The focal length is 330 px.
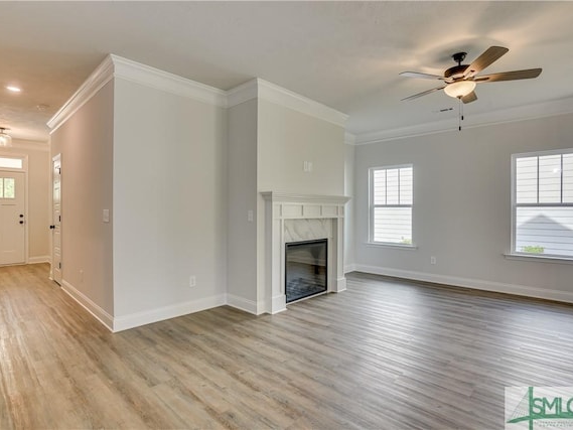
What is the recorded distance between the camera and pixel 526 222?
481 centimetres

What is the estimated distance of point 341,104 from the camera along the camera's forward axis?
465cm

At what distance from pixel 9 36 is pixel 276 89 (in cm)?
257

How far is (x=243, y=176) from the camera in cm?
405

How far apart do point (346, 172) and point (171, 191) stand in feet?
12.3

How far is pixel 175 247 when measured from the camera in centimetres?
377

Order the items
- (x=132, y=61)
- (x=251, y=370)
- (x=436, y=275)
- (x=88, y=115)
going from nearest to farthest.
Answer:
(x=251, y=370) → (x=132, y=61) → (x=88, y=115) → (x=436, y=275)

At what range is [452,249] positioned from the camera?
544cm

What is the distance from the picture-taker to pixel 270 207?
12.9 ft

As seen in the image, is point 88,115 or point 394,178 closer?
point 88,115

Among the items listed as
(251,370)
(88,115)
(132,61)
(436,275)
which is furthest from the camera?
(436,275)

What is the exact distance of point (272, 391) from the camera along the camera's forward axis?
2248mm

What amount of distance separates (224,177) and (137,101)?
1.32m

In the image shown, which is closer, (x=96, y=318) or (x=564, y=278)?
(x=96, y=318)

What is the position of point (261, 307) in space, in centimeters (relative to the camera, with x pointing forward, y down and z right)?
(393, 112, -31)

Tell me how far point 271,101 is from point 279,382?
3.11 metres

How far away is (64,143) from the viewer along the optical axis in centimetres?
477

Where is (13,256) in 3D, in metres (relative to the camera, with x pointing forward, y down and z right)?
(7.06, 0.90, -5.94)

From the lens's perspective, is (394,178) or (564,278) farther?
(394,178)

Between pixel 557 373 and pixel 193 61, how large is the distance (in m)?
4.19

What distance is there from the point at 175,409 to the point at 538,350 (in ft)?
10.0

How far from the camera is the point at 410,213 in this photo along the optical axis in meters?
5.93

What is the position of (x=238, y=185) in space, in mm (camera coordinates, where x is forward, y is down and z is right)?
(4112, -369, -613)
